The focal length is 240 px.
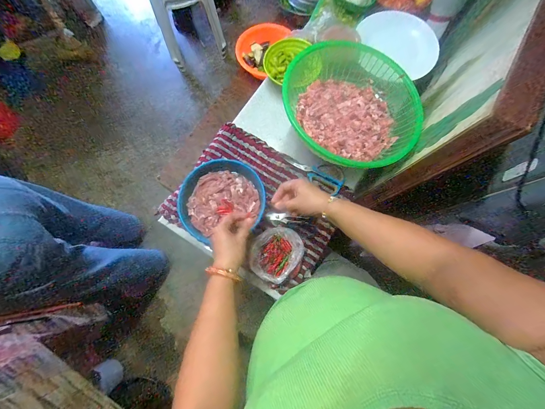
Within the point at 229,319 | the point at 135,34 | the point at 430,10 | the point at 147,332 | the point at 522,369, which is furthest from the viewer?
the point at 135,34

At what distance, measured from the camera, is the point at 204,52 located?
1.664m

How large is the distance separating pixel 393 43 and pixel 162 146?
1.498 meters

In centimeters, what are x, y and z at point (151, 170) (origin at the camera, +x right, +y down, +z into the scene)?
(-82.6, -22.9, 166.2)

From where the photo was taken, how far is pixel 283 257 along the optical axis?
0.631m

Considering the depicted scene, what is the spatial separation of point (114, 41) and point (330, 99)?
192.5 centimetres

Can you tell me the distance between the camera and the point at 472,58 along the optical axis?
55.3 centimetres

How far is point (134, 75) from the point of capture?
1899 mm

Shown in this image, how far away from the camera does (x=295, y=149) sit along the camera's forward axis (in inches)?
29.08

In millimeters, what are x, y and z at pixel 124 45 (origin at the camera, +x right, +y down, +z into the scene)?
(-1072, -1148, 1770)

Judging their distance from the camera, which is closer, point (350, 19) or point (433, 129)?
point (433, 129)

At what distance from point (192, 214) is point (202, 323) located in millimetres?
307

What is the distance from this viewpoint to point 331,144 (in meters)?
0.596

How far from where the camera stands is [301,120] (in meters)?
0.618

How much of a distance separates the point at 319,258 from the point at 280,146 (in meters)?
0.350

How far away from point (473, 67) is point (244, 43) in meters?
0.867

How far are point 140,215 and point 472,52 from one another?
1.754m

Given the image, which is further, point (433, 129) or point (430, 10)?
point (430, 10)

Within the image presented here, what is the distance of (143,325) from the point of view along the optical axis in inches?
47.59

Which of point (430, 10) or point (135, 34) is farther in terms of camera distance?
point (135, 34)

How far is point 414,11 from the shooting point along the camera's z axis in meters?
0.773

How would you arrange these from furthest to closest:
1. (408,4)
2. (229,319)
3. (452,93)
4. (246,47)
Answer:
(246,47) → (408,4) → (452,93) → (229,319)

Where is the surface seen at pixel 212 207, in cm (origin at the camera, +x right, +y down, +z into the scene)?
(-15.8, 0.8, 63.6)
